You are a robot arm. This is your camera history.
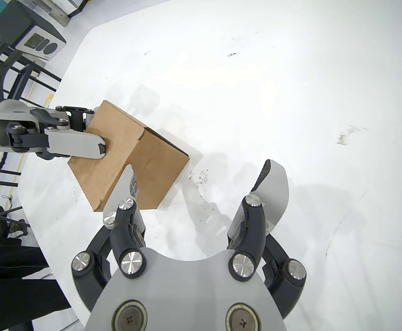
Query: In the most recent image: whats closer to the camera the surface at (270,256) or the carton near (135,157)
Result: the surface at (270,256)
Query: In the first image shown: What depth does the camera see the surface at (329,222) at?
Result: 0.112 m
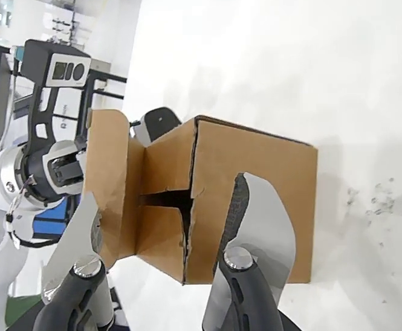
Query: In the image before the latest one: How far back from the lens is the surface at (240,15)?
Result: 0.200 m
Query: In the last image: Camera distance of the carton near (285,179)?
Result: 0.164 m
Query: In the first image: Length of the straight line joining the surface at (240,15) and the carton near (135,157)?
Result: 0.250 m
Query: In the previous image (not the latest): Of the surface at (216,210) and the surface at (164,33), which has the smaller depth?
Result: the surface at (216,210)
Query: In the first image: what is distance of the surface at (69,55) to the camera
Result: 2.203 m
